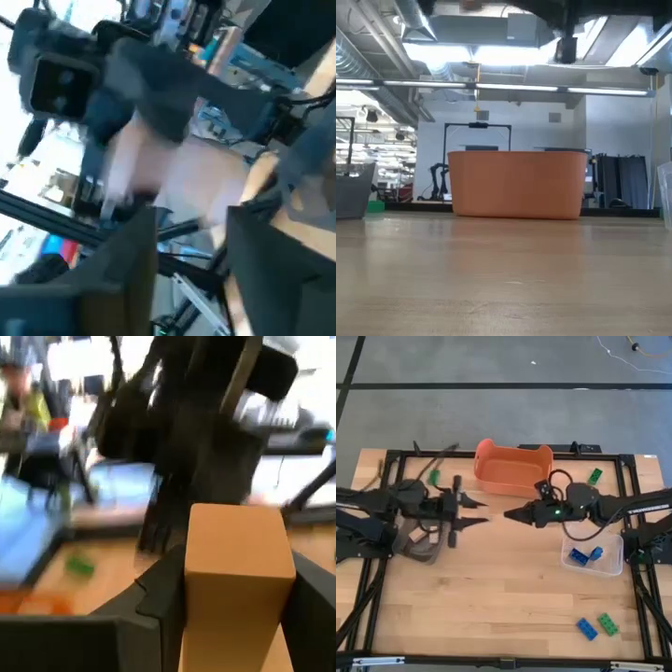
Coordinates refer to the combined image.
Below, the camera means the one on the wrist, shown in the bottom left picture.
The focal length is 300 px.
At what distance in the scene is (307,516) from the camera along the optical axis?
0.683 metres

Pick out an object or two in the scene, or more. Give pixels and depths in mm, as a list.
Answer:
- pale tan wooden block [237,568]: 80 mm

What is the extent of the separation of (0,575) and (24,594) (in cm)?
218.3

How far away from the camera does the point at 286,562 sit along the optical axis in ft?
0.266

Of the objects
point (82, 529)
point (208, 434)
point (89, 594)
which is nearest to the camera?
point (208, 434)

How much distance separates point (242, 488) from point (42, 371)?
11.776 ft

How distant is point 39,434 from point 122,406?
82.30 inches

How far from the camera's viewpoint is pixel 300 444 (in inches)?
39.28

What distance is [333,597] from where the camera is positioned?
6.2cm

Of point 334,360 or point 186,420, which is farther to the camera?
point 334,360

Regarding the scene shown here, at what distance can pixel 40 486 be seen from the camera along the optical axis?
2739mm

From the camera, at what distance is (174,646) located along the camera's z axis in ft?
0.245

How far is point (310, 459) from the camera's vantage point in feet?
3.268

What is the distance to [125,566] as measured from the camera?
2.177 ft

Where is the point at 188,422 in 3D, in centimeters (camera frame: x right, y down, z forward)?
(1.4, -5.5, 20.4)

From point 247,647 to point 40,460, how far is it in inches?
94.11

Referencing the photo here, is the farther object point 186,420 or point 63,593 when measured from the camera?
point 63,593

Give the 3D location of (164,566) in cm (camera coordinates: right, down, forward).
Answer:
(-0.1, 1.8, 8.5)
